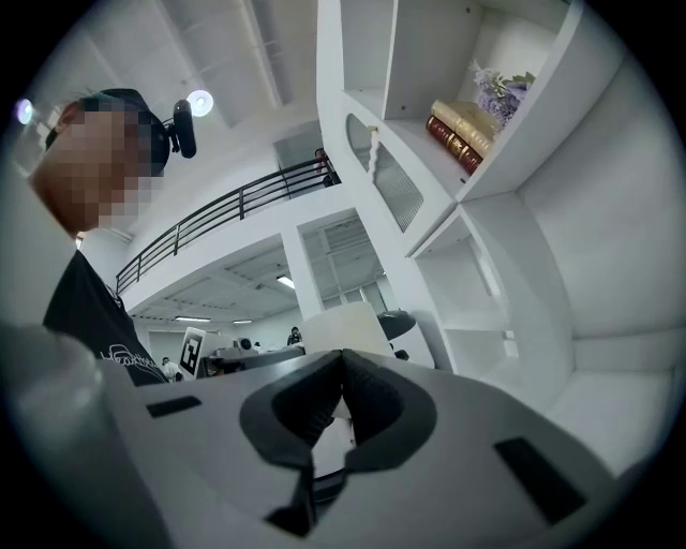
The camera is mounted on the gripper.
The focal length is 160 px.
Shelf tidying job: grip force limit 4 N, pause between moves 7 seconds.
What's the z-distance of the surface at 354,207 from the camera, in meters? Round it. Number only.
1.9
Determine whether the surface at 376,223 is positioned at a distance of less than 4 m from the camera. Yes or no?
yes
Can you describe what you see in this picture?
A fisheye view over a gripper shows a person in a black shirt and cap on the left, a white shelf unit with books and purple flowers on the right, and a large white room with a railed balcony behind.
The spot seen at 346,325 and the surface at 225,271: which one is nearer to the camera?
spot seen at 346,325
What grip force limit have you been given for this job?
4 N
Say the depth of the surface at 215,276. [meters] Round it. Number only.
2.4
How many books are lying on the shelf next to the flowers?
Two
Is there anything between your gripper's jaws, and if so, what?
Nothing that I can see
